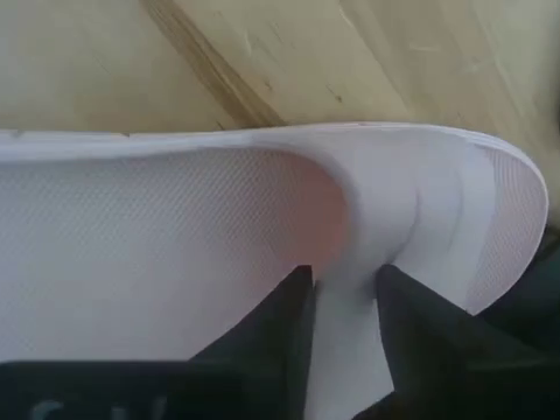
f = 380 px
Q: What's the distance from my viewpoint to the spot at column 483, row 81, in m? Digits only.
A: 0.162
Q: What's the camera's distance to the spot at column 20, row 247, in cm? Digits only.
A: 11.4
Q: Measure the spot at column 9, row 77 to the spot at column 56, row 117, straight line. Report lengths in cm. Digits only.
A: 1.7
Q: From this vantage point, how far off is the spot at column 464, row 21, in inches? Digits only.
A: 6.0
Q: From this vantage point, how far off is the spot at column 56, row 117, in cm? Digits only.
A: 13.5
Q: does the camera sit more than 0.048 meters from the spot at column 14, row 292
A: Yep.
